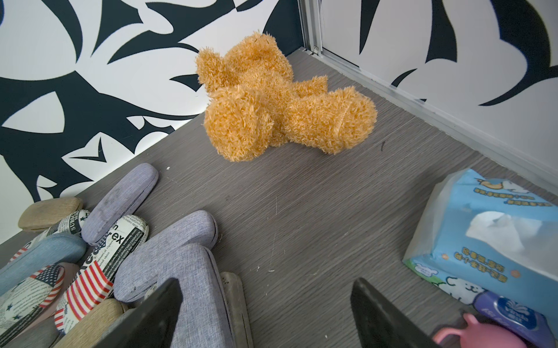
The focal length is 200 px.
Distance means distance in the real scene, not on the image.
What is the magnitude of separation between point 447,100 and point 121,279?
51.8 cm

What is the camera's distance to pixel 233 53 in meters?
0.34

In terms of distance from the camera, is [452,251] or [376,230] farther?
[376,230]

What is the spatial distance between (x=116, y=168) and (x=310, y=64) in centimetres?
54.1

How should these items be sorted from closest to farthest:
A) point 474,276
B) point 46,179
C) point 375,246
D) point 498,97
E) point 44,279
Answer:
1. point 474,276
2. point 375,246
3. point 498,97
4. point 44,279
5. point 46,179

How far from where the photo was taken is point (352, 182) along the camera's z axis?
0.27m

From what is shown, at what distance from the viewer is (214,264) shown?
0.22 m

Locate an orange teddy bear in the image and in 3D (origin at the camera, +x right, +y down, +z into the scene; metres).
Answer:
[272, 99], at (0.005, -0.101, 0.278)

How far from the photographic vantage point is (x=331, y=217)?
0.25 metres

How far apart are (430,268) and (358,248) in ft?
0.21

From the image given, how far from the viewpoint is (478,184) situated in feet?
0.57

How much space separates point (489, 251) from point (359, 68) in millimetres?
397

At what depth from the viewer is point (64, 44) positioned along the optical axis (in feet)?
1.13

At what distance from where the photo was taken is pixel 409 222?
0.22 metres

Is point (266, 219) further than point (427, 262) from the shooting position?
Yes

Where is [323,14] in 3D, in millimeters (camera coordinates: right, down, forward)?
(126, -348, 451)

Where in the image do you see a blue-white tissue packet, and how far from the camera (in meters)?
[483,240], 0.151 meters

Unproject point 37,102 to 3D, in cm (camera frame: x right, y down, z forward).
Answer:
(-44.3, -13.2, 37.4)

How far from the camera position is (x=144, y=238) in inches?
12.45
